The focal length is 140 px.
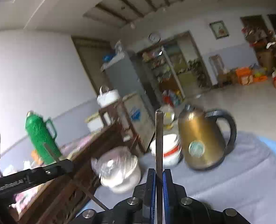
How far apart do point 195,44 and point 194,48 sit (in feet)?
0.548

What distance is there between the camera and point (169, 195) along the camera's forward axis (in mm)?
79

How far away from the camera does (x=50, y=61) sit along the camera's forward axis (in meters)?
1.880

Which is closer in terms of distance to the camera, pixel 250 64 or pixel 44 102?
pixel 44 102

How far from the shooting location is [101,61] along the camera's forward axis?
3.247 m

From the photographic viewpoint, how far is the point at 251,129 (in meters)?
1.374

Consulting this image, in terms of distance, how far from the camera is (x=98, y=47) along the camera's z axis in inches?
130.82

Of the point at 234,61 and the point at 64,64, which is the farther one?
the point at 234,61

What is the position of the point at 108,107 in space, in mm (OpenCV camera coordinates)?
(-364, -58, 1775)

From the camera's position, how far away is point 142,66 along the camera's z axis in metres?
3.587

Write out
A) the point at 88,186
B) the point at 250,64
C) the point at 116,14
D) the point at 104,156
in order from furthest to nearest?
the point at 250,64
the point at 116,14
the point at 88,186
the point at 104,156

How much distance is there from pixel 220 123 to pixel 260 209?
6.629 feet

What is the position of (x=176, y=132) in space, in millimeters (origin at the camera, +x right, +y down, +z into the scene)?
(659, 346, 2433)

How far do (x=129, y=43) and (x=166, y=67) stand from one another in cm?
153.5

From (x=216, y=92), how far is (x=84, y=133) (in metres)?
3.468

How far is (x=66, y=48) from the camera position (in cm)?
229.8

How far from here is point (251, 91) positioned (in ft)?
8.170

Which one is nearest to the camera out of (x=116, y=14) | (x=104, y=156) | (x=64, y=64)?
(x=104, y=156)

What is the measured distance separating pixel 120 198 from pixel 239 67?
4.791 metres

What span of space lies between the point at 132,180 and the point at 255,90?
335.1cm

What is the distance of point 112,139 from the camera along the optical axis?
0.961 meters

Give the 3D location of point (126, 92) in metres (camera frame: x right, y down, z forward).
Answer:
(-0.246, -0.416, 3.097)

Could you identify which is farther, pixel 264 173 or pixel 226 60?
pixel 226 60
